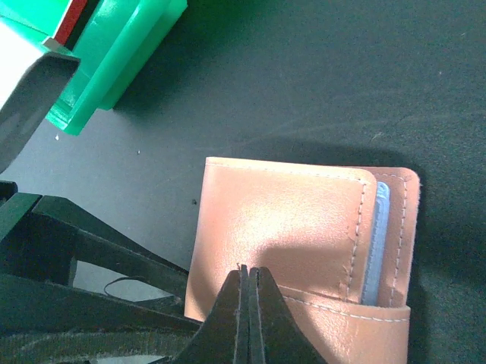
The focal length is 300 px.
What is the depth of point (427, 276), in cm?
8.1
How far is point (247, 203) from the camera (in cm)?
10.2
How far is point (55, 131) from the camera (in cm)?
28.4
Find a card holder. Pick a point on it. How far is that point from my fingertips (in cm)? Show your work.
Where the fingertips would meet: at (248, 286), depth: about 9.6 cm
Card holder: at (298, 220), depth: about 9.2 cm
Ahead = object depth - fingertip depth = 9.2 - 9.6 = -0.4 cm
Right of the fingertips: about 1.5 cm
Down from the fingertips: about -2.2 cm
Distance = sqrt(ahead^2 + right^2 + down^2) = sqrt((-0.4)^2 + 1.5^2 + (-2.2)^2) = 2.7 cm
